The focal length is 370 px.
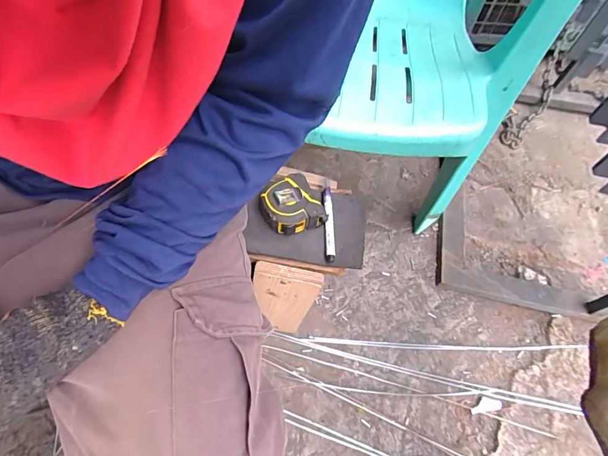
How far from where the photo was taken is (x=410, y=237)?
0.90 meters

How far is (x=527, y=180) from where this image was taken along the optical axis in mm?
1016

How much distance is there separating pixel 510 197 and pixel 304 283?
0.72 meters

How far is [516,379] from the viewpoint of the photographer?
761 millimetres

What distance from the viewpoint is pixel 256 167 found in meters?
0.28

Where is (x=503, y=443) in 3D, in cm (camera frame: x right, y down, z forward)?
(34.8, 38.2, 70.1)

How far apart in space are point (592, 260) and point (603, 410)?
455mm

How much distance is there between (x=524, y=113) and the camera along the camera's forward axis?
43.71 inches

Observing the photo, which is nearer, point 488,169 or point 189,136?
point 189,136

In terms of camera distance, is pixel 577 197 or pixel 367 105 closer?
pixel 367 105

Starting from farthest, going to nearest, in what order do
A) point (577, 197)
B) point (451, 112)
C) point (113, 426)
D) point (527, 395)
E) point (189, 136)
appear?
1. point (577, 197)
2. point (527, 395)
3. point (451, 112)
4. point (189, 136)
5. point (113, 426)

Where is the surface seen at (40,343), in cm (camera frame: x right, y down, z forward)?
(-17.4, 7.6, 22.7)

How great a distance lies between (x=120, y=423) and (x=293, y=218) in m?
0.32

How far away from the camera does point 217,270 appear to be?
0.30 meters

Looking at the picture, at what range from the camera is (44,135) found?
9.12 inches

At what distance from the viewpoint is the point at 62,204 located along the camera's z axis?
1.146ft

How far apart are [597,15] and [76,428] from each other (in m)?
0.92

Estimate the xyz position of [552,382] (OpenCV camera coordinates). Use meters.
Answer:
(0.469, 0.296, 0.764)

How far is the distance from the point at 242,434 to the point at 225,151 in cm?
19.2

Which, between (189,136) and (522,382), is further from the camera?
(522,382)

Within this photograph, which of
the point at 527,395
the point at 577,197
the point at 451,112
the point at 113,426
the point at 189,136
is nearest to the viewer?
the point at 113,426

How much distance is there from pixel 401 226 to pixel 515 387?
1.263 ft

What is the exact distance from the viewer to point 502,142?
1077 mm
